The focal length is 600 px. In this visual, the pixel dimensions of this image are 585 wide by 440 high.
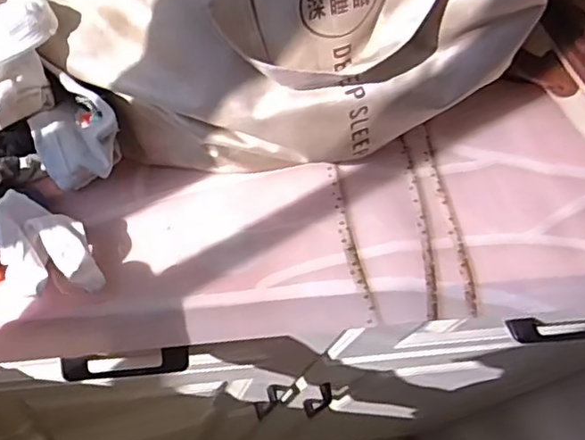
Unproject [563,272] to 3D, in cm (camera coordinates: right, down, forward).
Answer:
(19.1, 3.3, 51.7)

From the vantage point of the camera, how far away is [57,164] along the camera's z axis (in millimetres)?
414

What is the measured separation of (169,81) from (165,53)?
0.020m

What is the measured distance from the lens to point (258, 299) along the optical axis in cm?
45.1

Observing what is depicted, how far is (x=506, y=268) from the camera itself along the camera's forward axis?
1.672 feet

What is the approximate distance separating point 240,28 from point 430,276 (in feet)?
0.767

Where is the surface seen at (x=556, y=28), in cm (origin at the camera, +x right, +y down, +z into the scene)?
(19.8, -15.5, 51.7)

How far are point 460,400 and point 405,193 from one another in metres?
0.728

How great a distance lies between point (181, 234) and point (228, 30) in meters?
0.159

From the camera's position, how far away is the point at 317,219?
49.2 cm

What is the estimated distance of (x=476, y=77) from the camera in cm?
45.3

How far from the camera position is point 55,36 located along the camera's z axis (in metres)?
0.403

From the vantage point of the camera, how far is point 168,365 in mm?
518

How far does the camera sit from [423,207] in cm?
51.8

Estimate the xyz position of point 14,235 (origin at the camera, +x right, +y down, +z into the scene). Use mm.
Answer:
(-188, 11, 377)

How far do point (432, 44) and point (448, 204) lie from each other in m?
0.139

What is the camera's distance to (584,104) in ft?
1.730
